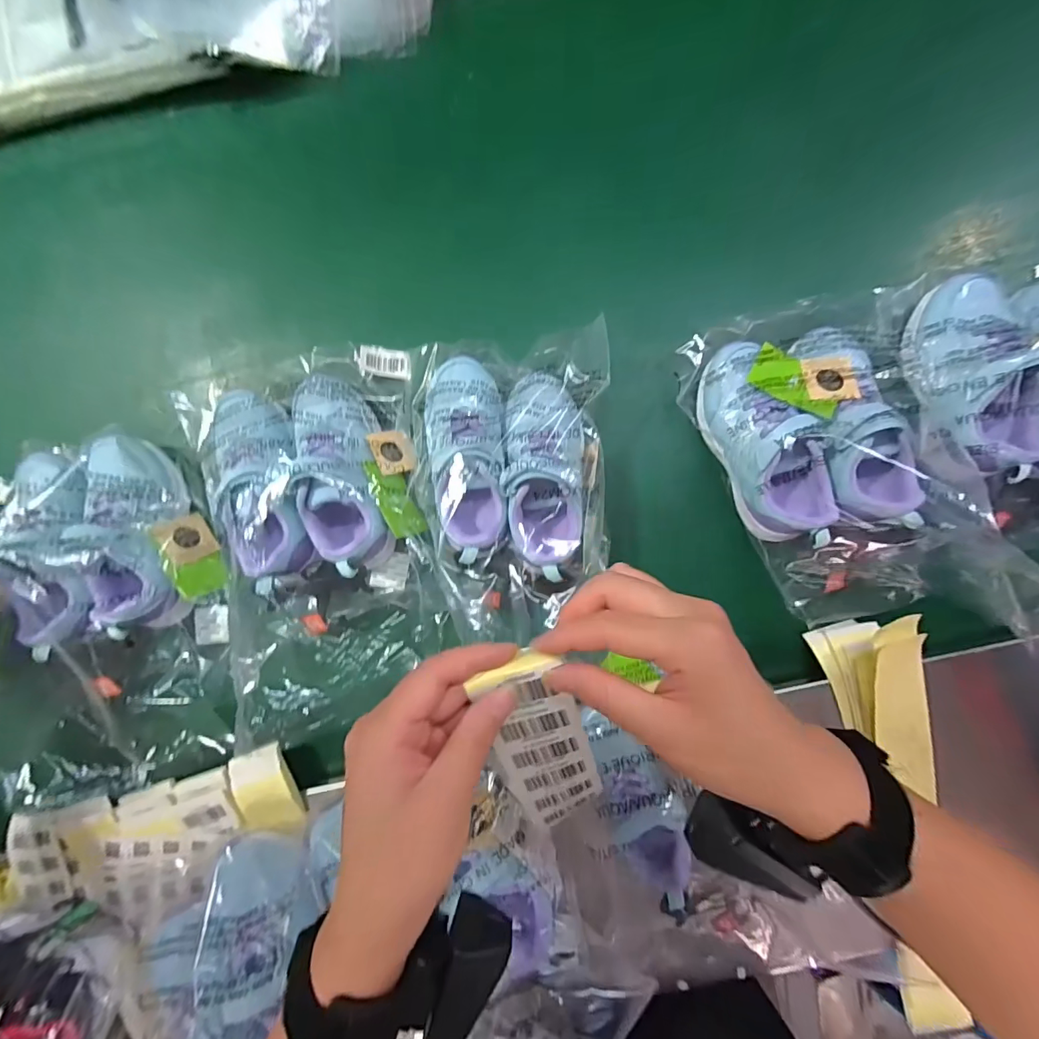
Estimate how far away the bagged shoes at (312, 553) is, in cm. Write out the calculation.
Endpoints: (275, 362), (338, 761)
True size ≈ 36.7 cm
Apparent size = √((338 - 275)² + (761 - 362)²) = 404 px
Focal length ≈ 470 px
Distance = focal length · true size / apparent size = 470 · 36.7 / 404 = 42.7 cm
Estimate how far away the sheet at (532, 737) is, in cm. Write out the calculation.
Endpoints: (508, 662), (564, 819)
True size ≈ 9.8 cm
Apparent size = √((564 - 508)² + (819 - 662)²) = 167 px
Distance = focal length · true size / apparent size = 470 · 9.8 / 167 = 27.6 cm
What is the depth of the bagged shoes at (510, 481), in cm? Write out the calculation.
Endpoints: (493, 349), (493, 642)
True size ≈ 26.9 cm
Apparent size = 642 - 349 = 293 px
Distance = focal length · true size / apparent size = 470 · 26.9 / 293 = 43.2 cm
